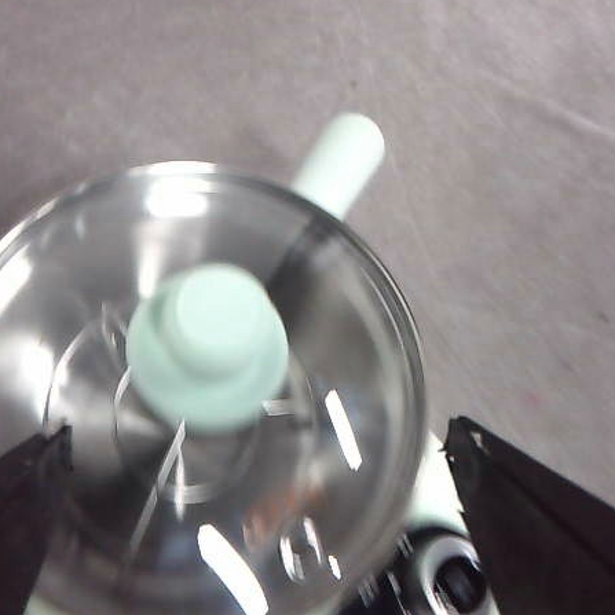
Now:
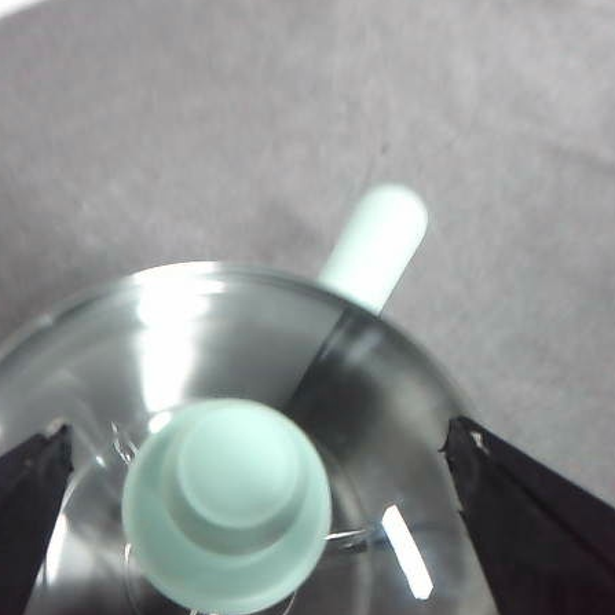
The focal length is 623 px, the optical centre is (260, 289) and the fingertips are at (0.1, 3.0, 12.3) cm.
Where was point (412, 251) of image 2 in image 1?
[368, 175]
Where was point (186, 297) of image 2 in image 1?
[176, 193]
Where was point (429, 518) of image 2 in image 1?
[365, 403]
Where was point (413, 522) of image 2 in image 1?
[350, 406]
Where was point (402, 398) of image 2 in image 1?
[356, 300]
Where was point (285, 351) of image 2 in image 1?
[256, 252]
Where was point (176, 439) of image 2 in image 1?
[173, 290]
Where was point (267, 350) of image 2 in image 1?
[241, 249]
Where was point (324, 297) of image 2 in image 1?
[296, 203]
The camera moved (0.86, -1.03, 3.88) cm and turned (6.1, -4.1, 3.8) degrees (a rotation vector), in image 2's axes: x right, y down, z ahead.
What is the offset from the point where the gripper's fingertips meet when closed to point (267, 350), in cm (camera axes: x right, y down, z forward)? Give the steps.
Match in image 1: (241, 249)
Lens distortion: small
Corrected for the turn = (241, 249) rotated by (-6.1, 4.1, -3.8) degrees = (285, 315)
Parallax in y = 315 − 350 = -35 px
Pixels from centre = 315 − 289 = 26 px
Depth = (focal length × move down − pixels from centre × move ahead) / parallax = (623 × (-1.03) − 26 × 3.88) / (-35) = (-641.69 − 100.88) / (-35) = -742.57 / (-35) = 21.2 cm
Right of the camera = (x − centre x) × depth / focal length = (267 − 260) × 21.2 / 623 = 0.2 cm
Down from the camera = (y − centre y) × depth / focal length = (350 − 289) × 21.2 / 623 = 2.1 cm
Offset = (right, down, depth) − fingertips = (0.2, 2.1, 21.2) − (0.1, 3.0, 12.3) = (0.1, -0.9, 8.9) cm
If I closed now, would that point be between the fingertips? no
